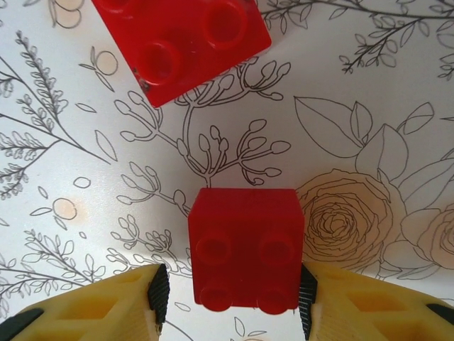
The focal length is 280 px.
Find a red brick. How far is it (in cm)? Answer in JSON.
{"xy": [245, 241], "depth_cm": 7.6}
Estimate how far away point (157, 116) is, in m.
0.086
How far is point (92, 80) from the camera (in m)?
0.084
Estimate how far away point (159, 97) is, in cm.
6.5
